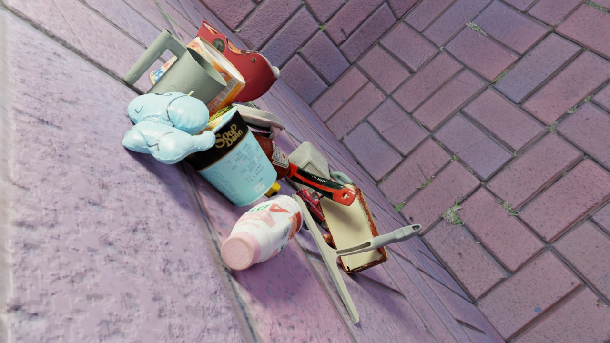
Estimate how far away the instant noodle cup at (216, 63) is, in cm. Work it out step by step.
Edge pixels: (174, 55), (225, 107)
True span ~ 13.4 cm
Apparent span = sqrt((225 - 174)**2 + (107 - 55)**2) = 73 px
Focal length ~ 440 px
Distance from the camera = focal length * true span / apparent span = 440 * 13.4 / 73 = 80.8 cm
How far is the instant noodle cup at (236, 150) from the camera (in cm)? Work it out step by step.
Edge pixels: (207, 123), (272, 185)
True span ~ 12.8 cm
Apparent span = sqrt((272 - 207)**2 + (185 - 123)**2) = 90 px
Distance from the camera = focal length * true span / apparent span = 440 * 12.8 / 90 = 62.6 cm
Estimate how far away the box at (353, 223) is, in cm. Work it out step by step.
Edge pixels: (346, 184), (378, 264)
True span ~ 17.4 cm
Apparent span = sqrt((378 - 346)**2 + (264 - 184)**2) = 86 px
Distance from the camera = focal length * true span / apparent span = 440 * 17.4 / 86 = 89.0 cm
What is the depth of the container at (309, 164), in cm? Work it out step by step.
Edge pixels: (299, 145), (330, 179)
True span ~ 11.2 cm
Apparent span = sqrt((330 - 299)**2 + (179 - 145)**2) = 46 px
Distance from the camera = focal length * true span / apparent span = 440 * 11.2 / 46 = 107.1 cm
